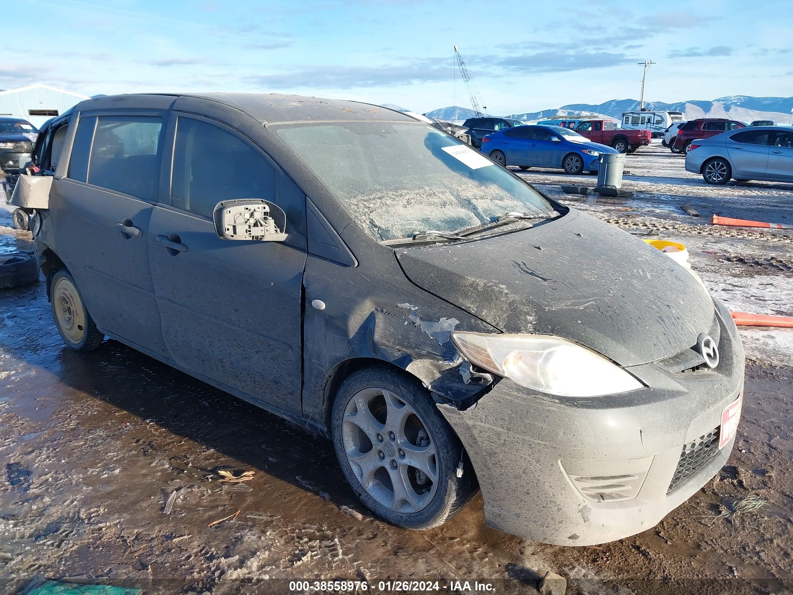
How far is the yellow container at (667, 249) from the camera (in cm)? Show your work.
Edge pixels: (644, 239), (689, 268)
Actual size: about 35.4 cm
Apparent size = sqrt((689 - 644)^2 + (268 - 239)^2) = 54 px
Focal length: about 620 px
Depth = focal length * actual size / apparent size = 620 * 35.4 / 54 = 406.4 cm
